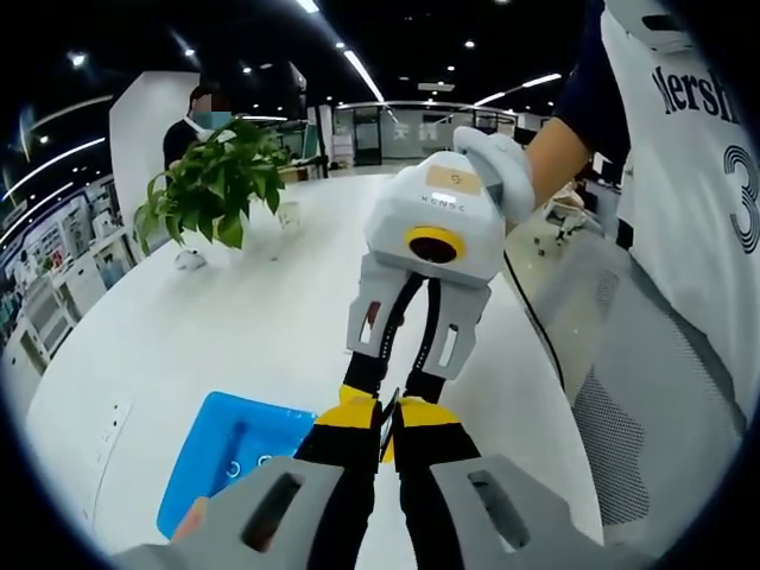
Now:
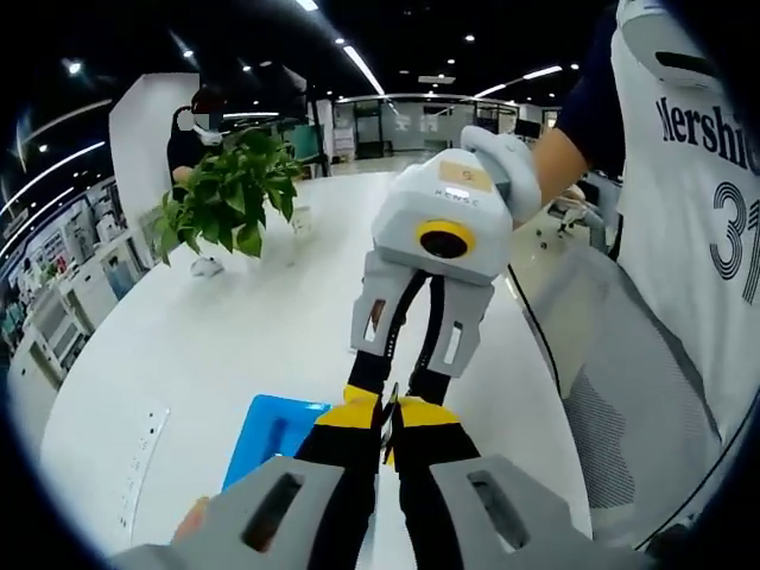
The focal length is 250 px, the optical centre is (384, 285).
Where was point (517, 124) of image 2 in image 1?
[515, 132]
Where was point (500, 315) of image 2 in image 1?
[501, 313]
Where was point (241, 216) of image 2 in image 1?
[222, 204]
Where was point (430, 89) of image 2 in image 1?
[429, 97]
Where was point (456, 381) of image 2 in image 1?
[451, 383]
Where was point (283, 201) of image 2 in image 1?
[267, 190]
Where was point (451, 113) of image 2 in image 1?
[451, 121]
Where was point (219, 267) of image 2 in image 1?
[202, 261]
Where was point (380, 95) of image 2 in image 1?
[379, 102]
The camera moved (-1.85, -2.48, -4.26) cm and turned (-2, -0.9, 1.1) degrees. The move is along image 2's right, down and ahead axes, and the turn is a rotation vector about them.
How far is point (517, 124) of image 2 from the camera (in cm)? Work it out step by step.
Match in image 1: (515, 132)
Lens distortion: too large to triangulate
Depth by eye ≈ 345.8 cm
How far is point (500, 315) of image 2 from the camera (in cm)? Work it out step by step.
Match in image 1: (501, 313)
Lens distortion: too large to triangulate
Depth by eye ≈ 39.5 cm
